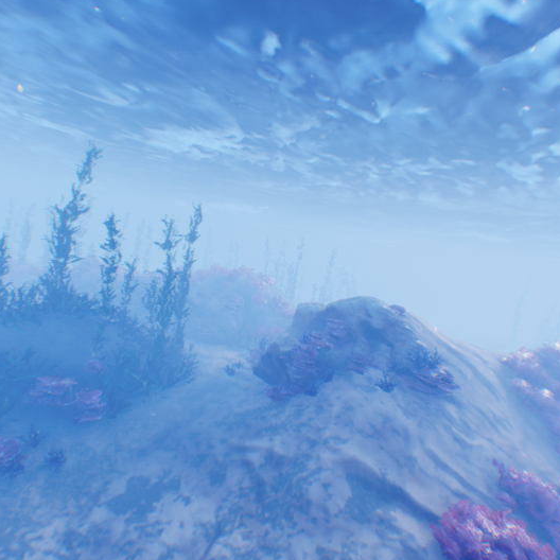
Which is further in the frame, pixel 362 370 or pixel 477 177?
pixel 477 177

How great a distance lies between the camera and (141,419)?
11.0 m

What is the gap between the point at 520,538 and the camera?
282 inches

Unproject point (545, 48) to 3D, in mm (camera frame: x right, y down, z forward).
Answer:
(7427, -6511, 9494)

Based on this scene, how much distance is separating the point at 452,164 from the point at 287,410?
17.1 m

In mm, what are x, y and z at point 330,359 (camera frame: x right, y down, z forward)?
(1711, 2693, 11892)

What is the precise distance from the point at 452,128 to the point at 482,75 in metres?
4.22

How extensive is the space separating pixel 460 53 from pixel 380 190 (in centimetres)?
1812

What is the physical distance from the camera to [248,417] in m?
10.7

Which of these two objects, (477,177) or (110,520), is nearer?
(110,520)

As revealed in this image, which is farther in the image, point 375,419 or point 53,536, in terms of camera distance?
point 375,419

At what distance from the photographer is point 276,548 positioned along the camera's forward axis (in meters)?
6.92

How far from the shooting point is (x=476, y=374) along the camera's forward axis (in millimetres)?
12326

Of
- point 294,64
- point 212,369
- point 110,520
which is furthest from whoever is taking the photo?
point 212,369

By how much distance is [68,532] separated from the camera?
7519mm

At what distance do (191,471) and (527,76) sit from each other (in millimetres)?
15523

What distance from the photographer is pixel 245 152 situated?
2335cm

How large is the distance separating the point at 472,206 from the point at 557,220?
7.03m

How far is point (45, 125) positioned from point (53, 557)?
27.8 meters

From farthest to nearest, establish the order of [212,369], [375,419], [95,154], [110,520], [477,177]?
[477,177], [212,369], [95,154], [375,419], [110,520]

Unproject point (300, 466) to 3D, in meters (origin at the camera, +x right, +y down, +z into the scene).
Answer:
(0.49, 4.53, 8.54)

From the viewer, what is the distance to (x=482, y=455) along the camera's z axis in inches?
376

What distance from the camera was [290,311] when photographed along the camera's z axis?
23.0m
